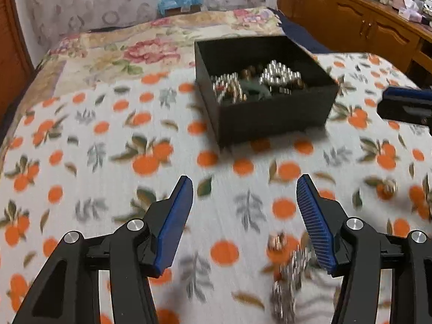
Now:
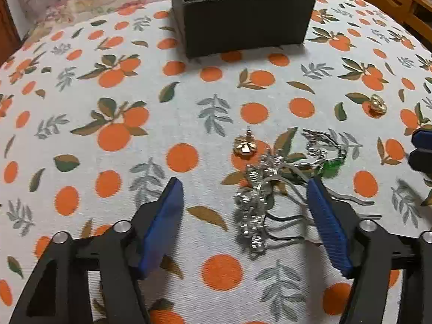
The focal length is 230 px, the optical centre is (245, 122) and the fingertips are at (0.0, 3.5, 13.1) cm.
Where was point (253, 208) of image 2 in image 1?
[284, 291]
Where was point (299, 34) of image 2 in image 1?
[321, 118]
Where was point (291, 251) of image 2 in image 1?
[313, 322]
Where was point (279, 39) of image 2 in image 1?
[304, 123]
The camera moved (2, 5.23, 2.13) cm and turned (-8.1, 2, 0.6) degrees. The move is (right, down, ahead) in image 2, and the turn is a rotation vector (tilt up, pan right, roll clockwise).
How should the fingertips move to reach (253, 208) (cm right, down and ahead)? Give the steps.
Same point in image 1: (284, 291)
Lens distortion: too large to triangulate
Depth ≈ 11.6 cm
Right of the camera ≈ 0.4 cm
Down from the camera ≈ 4.6 cm
Offset = (right, down, depth) − fingertips = (0.4, 4.6, 11.6) − (0.0, 3.5, 13.1) = (0.4, 1.1, -1.5) cm
Would closing now pinch that exact spot? yes
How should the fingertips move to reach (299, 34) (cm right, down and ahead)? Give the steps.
Same point in image 1: (321, 118)
Lens distortion: too large to triangulate
Depth ≈ 22.2 cm
Right of the camera ≈ 5.6 cm
Down from the camera ≈ -9.2 cm
Offset = (right, down, depth) − fingertips = (5.6, -9.2, 22.2) − (0.0, 3.5, 13.1) = (5.6, -12.7, 9.1) cm
Would closing now pinch that exact spot? no
